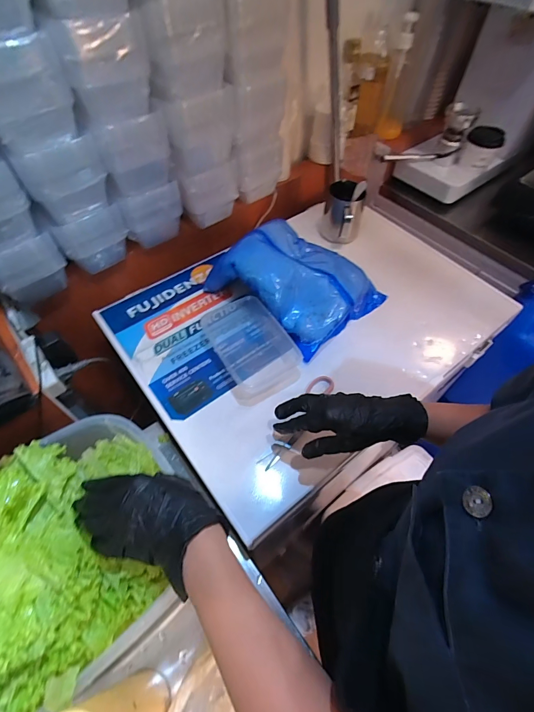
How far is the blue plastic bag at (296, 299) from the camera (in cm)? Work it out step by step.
Edge pixels: (241, 239), (357, 319)
True size ≈ 27.6 cm
Apparent size = sqrt((357 - 241)^2 + (319 - 239)^2) = 141 px
Focal length ≈ 350 px
Distance from the camera = focal length * true size / apparent size = 350 * 27.6 / 141 = 68.5 cm
